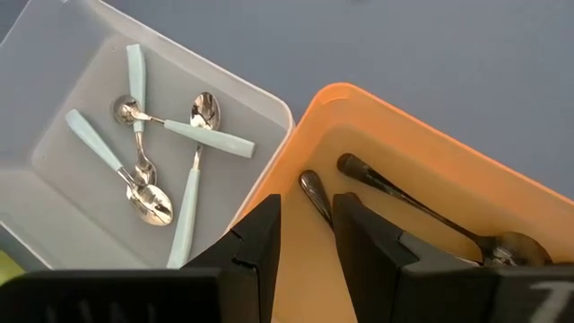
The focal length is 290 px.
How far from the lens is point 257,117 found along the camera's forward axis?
259 millimetres

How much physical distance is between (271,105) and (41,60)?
21.8 centimetres

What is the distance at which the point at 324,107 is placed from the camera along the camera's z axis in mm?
204

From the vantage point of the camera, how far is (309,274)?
23.1 centimetres

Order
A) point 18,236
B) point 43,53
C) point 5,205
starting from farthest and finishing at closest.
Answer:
point 43,53 → point 5,205 → point 18,236

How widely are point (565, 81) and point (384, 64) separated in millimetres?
135

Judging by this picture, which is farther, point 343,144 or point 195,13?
point 195,13

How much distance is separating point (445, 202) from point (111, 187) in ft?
0.96

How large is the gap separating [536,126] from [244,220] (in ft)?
0.82

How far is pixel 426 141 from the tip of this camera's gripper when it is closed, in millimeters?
113

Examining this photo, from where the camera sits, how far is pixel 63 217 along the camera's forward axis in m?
0.27

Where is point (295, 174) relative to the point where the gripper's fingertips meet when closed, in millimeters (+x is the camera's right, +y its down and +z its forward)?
(-4, -8, 130)

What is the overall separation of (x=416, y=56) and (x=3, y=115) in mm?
373

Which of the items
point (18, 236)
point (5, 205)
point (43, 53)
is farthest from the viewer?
point (43, 53)

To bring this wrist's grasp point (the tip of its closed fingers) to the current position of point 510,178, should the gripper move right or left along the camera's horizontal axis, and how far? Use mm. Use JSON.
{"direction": "right", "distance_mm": 118}

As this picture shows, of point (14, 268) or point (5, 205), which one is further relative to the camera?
point (14, 268)

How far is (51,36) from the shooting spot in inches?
10.33

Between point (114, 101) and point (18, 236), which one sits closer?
point (18, 236)

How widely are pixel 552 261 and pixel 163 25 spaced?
1.252 feet

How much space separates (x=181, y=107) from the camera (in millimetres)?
274

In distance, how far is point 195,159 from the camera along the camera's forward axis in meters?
0.26

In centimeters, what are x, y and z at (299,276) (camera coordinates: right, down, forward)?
(1.0, 9.3, 23.3)

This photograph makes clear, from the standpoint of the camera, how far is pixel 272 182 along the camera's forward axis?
0.657 ft

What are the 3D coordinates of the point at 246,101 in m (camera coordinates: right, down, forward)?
(-0.037, -0.054, 0.263)

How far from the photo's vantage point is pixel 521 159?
0.717 feet

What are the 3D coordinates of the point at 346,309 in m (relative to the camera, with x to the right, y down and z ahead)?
(0.046, 0.114, 0.223)

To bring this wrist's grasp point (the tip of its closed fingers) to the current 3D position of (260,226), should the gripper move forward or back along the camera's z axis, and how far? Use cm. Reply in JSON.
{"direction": "back", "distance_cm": 3.2}
